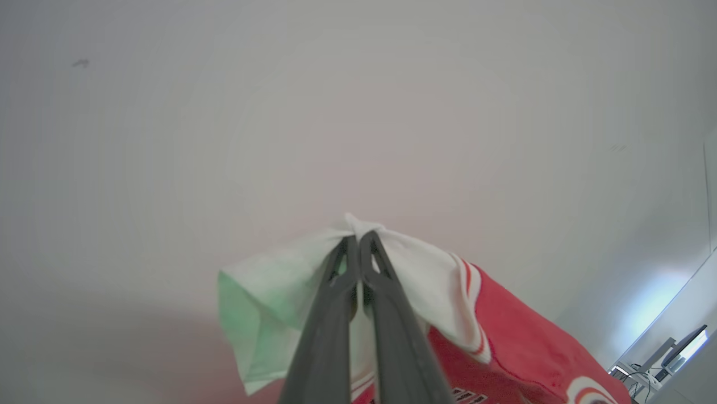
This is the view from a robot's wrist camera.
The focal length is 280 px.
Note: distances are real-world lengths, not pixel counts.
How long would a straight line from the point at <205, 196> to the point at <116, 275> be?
8.7cm
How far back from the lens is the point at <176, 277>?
21.7cm
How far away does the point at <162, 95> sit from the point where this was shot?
17.0cm
